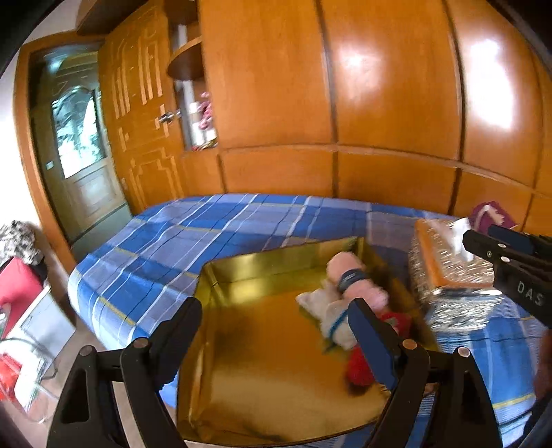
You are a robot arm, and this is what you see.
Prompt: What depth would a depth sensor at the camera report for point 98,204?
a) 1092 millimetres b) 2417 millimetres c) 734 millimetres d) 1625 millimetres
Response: b)

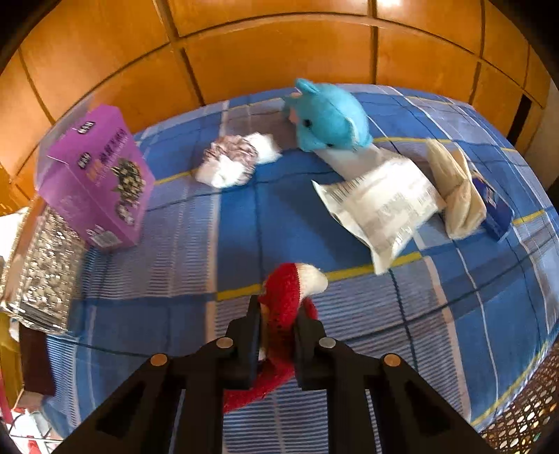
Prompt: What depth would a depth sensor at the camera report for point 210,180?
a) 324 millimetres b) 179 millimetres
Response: b)

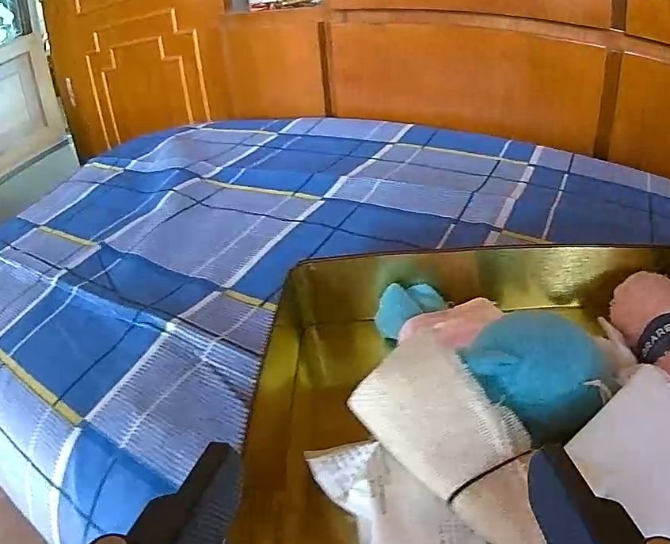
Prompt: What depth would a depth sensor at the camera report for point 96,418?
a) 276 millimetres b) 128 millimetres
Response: a)

